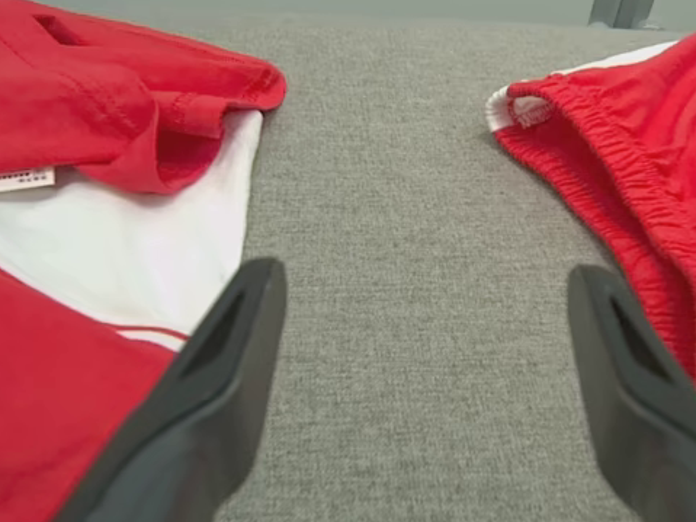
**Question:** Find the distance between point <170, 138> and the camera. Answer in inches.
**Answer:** About 9.2 in.

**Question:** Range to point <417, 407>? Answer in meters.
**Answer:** About 0.177 m.

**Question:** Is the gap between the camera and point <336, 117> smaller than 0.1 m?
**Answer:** No.

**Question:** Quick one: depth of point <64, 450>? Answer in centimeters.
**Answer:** About 14.7 cm.

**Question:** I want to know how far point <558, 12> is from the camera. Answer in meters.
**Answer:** About 0.622 m.

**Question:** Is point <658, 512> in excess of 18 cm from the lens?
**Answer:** No.

